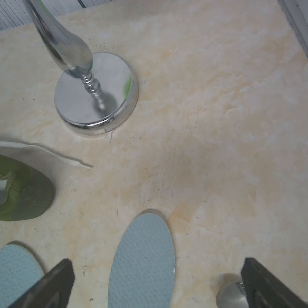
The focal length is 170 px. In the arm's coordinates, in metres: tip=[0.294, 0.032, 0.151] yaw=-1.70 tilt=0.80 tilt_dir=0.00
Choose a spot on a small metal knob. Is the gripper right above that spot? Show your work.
Small metal knob: at (231, 293)
Going straight down, the gripper lands at: (173, 240)
Offset right in the picture: about 0.063 m
Offset up in the picture: about -0.048 m
Picture right, in the arm's axes = (cos(yaw), sin(yaw)) = (cos(-1.70), sin(-1.70)) = (-0.129, -0.992)
Picture up, in the arm's axes = (-sin(yaw), cos(yaw)) = (0.992, -0.129)
Move = offset right * picture right + offset up * picture up = 0.063 * (-0.129, -0.992) + (-0.048) * (0.992, -0.129) = (-0.056, -0.056) m
Target = tip + move = (0.294, 0.032) + (-0.056, -0.056) = (0.238, -0.024) m
Length of the move = sqrt((-0.056)^2 + (-0.056)^2) = 0.079 m
Lined up (within 0.02 m)? 0.079 >= 0.02, so no
